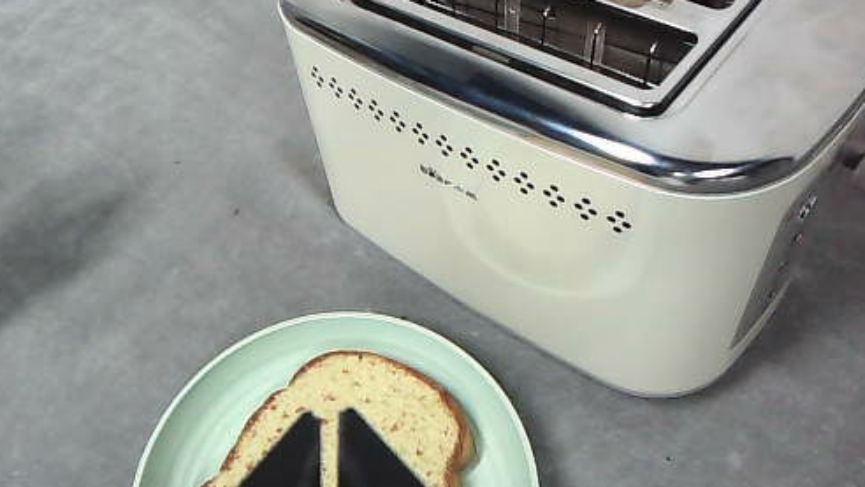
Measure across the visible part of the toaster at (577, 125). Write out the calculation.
Actual span ≈ 23.3 cm
Edge pixels: (304, 97), (836, 152)
Span in pixels = √((836 − 304)² + (152 − 97)²) = 535 px
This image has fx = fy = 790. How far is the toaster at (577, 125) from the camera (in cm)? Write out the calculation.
Depth = focal length × actual span ÷ span in pixels = 790 × 23.3 ÷ 535 = 34.4 cm
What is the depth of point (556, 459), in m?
0.40
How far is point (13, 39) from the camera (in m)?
0.72
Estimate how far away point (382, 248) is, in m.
0.50
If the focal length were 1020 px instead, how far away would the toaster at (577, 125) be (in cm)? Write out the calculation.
Depth = focal length × actual span ÷ span in pixels = 1020 × 23.3 ÷ 535 = 44.4 cm
